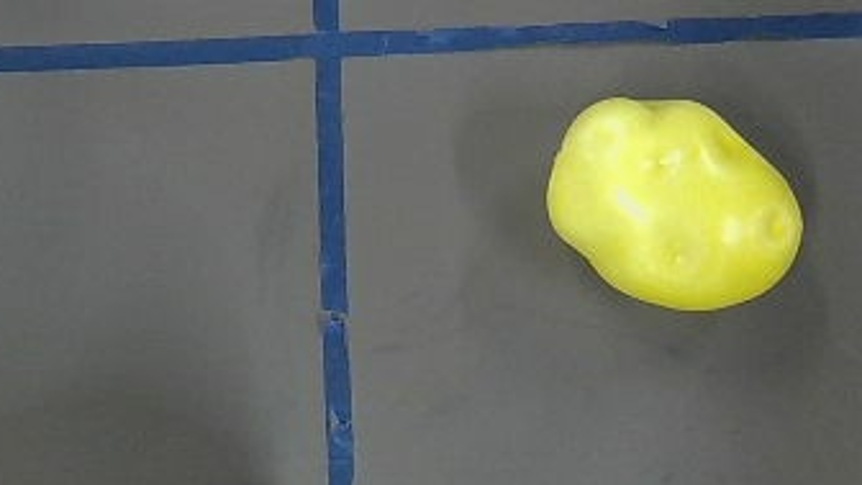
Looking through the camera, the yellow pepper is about 415 millimeters away.
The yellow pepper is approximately 91 millimeters in width.
